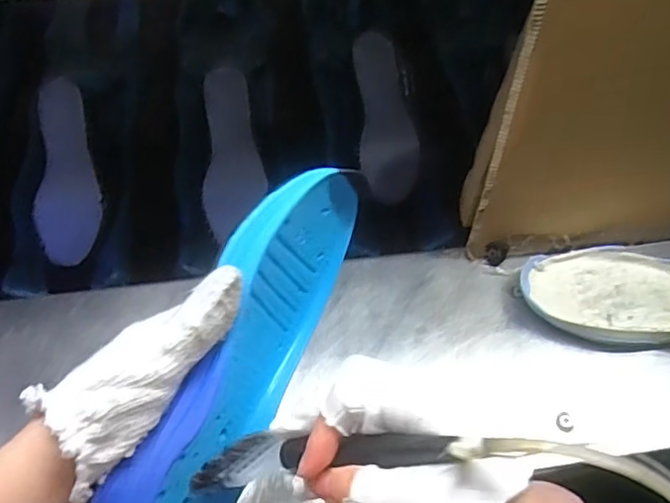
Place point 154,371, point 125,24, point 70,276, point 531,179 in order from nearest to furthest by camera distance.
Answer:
point 154,371 → point 531,179 → point 70,276 → point 125,24

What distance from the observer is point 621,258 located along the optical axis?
612mm

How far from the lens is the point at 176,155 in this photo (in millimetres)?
763

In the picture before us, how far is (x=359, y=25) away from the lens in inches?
36.68

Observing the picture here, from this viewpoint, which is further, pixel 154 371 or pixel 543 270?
pixel 543 270

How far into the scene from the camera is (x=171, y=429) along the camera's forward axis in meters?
0.294

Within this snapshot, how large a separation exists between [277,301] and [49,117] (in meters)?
0.481

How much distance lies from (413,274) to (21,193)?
48.3 cm

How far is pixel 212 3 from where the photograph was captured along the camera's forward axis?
933 millimetres

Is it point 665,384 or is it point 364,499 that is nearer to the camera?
point 364,499

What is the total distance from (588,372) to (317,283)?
327 mm

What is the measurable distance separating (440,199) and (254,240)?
1.521 ft

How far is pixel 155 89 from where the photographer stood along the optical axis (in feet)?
2.796

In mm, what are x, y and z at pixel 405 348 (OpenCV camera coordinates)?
(69, 94, 578)

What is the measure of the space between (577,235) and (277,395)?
0.409 meters

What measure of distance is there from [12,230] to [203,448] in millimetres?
499

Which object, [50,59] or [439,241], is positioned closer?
[439,241]

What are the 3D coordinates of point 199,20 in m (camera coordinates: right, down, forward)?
(-0.208, -0.355, 0.911)

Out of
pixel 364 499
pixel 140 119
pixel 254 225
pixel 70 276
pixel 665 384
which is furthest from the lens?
pixel 140 119

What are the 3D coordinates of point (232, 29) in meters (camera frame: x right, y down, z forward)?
(-0.156, -0.338, 0.902)

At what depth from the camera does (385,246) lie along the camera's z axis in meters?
0.714

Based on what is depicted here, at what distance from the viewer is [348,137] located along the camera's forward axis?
76.3cm

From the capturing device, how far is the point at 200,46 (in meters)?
0.878
